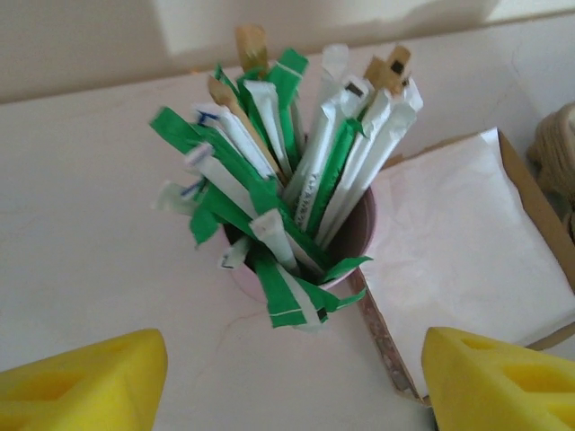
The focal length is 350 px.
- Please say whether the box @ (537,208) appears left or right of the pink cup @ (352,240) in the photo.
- Right
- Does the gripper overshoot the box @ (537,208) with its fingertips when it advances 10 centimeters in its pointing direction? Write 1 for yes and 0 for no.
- 0
